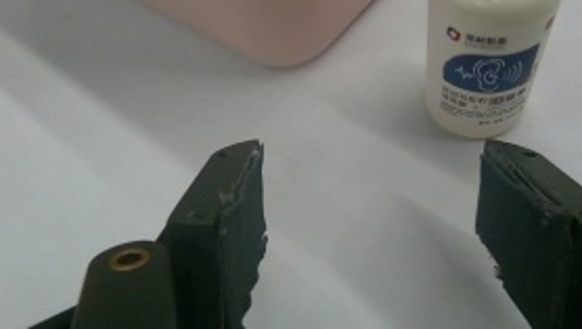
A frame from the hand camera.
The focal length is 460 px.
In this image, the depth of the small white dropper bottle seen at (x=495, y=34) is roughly 3.9 inches.
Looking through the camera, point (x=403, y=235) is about 5.0 inches away.
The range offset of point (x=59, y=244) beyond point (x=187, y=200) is 2.9 inches.
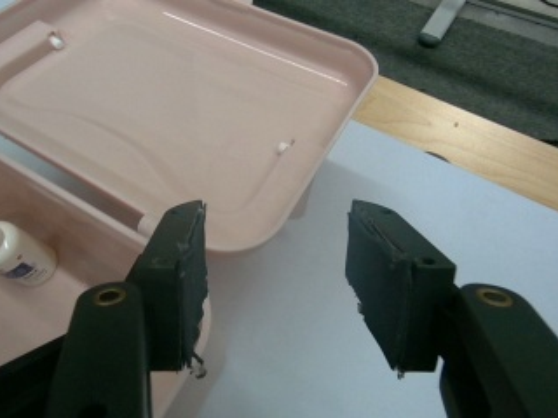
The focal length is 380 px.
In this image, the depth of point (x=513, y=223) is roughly 11.6 inches.
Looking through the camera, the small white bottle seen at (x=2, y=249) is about 8.2 inches away.
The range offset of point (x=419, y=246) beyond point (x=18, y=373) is 0.9 inches.
